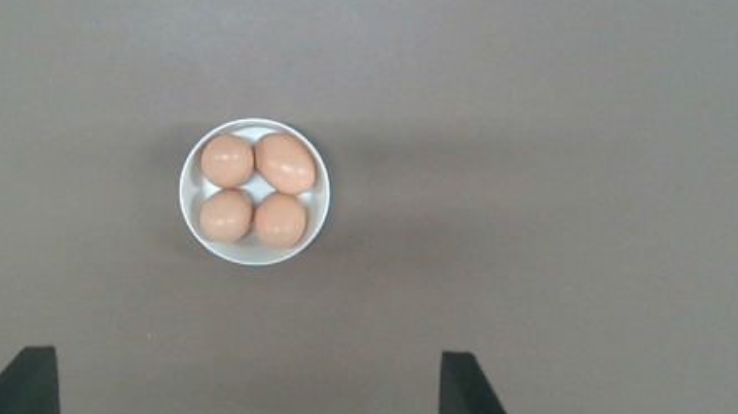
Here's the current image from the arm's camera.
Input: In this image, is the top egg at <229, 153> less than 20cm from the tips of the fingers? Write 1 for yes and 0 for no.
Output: 0
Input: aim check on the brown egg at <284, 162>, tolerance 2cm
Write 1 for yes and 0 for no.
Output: 1
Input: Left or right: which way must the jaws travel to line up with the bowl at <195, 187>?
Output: Left.
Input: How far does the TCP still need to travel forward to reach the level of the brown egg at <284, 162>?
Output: 35.6cm.
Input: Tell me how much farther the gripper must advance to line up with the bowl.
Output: 37.0cm.
